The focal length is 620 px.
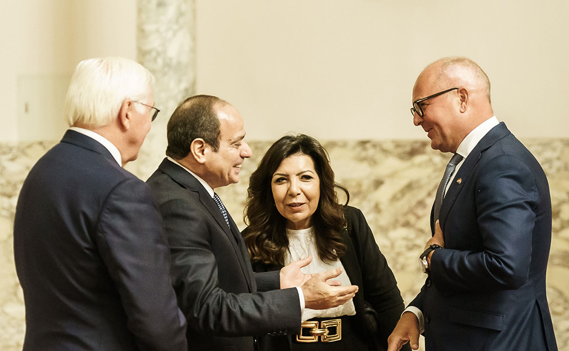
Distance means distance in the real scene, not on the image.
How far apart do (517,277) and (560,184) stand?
10.6ft

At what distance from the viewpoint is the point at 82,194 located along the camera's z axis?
80.6 inches

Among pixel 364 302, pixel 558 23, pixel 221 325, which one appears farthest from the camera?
pixel 558 23

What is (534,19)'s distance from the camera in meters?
5.55

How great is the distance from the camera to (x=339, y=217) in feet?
12.4

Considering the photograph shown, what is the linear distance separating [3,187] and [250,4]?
10.0ft

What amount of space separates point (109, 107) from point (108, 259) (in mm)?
557

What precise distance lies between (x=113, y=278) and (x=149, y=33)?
4158mm

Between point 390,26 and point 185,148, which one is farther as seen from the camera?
point 390,26

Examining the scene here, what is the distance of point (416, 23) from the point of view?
5824 mm

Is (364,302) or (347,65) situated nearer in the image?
(364,302)

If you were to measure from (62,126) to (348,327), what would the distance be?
4084 mm

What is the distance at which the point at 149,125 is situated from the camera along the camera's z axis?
242 cm

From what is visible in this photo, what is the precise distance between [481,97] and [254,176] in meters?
1.49

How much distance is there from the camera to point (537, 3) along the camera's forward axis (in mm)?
5551

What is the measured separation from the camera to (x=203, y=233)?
2.65 m

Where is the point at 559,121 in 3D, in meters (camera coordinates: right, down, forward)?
(2.44, -0.48, 5.51)

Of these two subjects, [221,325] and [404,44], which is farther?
[404,44]

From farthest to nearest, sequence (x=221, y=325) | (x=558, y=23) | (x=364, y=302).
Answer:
(x=558, y=23) → (x=364, y=302) → (x=221, y=325)

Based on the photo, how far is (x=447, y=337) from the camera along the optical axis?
9.47ft

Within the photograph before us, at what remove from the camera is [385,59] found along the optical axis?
5.88 m

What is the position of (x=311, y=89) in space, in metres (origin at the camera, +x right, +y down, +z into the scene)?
(0.26, -0.83, 6.02)

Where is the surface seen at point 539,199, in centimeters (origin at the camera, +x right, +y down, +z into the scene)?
(112, 10, 272)
